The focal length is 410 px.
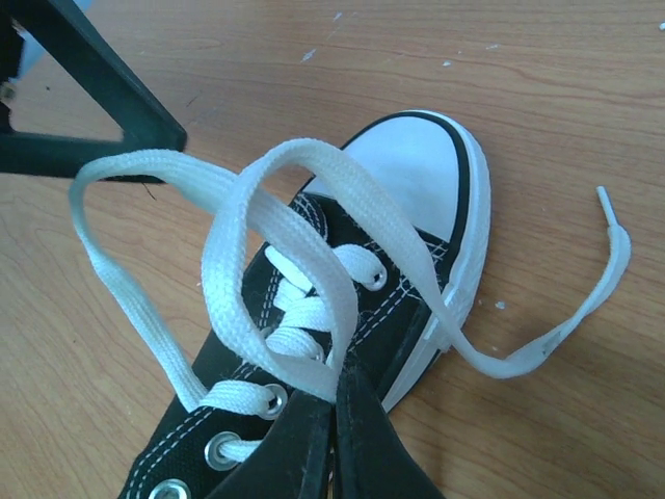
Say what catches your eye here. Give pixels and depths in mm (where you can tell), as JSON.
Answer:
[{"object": "shoe", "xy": [416, 172], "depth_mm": 146}, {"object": "lace", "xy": [223, 265]}]

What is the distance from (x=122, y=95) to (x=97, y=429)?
0.575ft

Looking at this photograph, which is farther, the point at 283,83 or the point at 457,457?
the point at 283,83

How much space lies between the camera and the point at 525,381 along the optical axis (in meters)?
0.14

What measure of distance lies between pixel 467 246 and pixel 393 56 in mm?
156

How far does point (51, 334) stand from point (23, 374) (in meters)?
0.03

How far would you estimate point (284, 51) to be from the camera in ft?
0.96

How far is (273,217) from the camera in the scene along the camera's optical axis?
3.16 inches

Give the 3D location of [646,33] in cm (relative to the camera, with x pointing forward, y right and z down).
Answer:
(18.3, 14.2, -9.7)

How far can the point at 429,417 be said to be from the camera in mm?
146

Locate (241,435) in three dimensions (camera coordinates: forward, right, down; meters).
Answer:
(0.109, -0.025, 0.050)

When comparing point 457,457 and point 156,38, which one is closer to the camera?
point 457,457

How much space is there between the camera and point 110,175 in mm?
101

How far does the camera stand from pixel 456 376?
0.486ft

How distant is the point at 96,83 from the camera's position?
98 millimetres

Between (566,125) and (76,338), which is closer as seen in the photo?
(566,125)

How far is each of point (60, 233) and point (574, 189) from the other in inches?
12.77

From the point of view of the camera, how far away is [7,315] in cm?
27.2
